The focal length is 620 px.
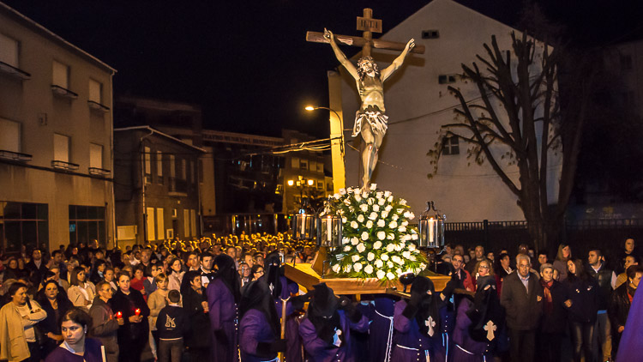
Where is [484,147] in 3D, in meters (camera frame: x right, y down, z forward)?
(5.53, -1.15, 20.89)

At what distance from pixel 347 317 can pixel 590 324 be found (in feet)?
16.1

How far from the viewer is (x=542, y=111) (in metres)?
24.0

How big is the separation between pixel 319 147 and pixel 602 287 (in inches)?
491

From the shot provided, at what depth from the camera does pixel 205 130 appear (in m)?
48.8

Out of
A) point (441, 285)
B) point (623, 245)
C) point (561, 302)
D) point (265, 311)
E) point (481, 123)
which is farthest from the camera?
point (481, 123)

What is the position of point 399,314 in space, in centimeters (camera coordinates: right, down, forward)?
(88, 151, 698)

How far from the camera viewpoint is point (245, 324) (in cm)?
624

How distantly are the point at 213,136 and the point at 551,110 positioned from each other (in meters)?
30.1

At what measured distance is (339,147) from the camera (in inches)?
873

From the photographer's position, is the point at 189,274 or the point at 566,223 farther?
the point at 566,223

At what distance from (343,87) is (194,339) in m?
17.9

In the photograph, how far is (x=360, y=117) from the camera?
27.9 ft

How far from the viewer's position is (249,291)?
648 cm

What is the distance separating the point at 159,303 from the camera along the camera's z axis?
9867mm

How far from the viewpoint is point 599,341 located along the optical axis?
10.3 m

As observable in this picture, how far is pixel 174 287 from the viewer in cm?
1079

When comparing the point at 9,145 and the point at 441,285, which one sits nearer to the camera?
the point at 441,285

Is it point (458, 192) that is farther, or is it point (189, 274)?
point (458, 192)

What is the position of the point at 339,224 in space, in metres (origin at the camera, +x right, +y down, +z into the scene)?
(0.22, 0.51, 7.25)

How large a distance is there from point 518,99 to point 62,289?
15.6 meters

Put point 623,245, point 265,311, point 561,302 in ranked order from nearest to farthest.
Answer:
point 265,311 < point 561,302 < point 623,245

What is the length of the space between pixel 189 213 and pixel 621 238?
27321 mm
